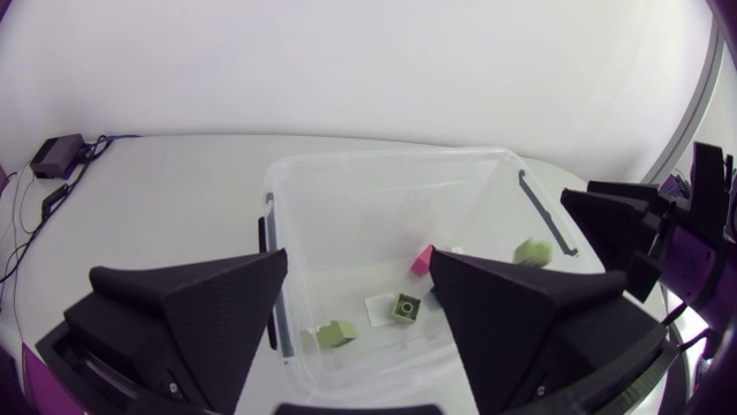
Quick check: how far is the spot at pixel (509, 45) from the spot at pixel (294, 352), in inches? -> 22.5in
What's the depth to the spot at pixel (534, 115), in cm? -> 52.6cm
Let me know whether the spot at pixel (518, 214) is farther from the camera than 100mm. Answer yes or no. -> Yes
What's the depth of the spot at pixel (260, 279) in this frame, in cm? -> 8.5cm
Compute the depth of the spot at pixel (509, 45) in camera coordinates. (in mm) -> 397mm
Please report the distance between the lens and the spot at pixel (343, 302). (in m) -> 0.305m
